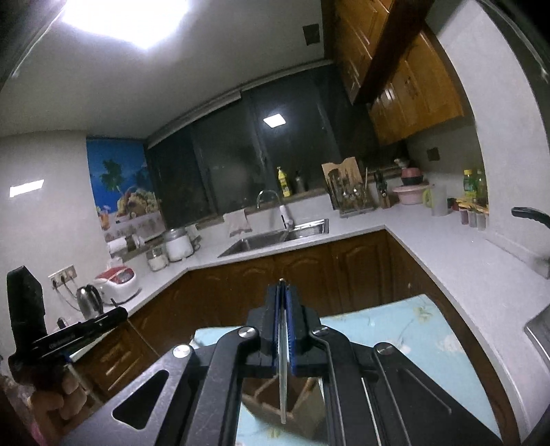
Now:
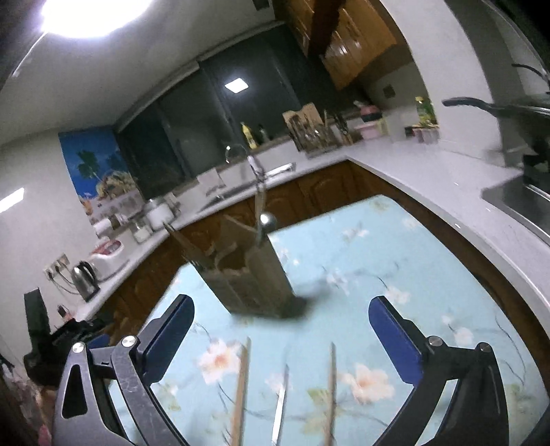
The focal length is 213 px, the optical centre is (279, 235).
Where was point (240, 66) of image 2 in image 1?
[282, 103]
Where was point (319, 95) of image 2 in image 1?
[360, 146]
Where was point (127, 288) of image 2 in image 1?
[134, 322]
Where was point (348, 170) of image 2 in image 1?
[383, 240]
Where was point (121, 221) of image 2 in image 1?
[138, 244]
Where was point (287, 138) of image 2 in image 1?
[323, 191]
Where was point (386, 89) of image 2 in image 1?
[431, 150]
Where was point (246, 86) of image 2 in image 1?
[286, 125]
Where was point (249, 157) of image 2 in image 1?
[281, 206]
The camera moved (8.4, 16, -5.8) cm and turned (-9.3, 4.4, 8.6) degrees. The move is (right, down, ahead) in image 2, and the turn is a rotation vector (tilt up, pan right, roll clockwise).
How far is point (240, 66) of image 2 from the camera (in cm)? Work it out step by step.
In image 1: (282, 103)
Lens distortion: too large to triangulate
Depth ≈ 155.5 cm
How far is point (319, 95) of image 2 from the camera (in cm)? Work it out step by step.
In image 1: (360, 146)
Lens distortion: too large to triangulate
Depth ≈ 159.4 cm
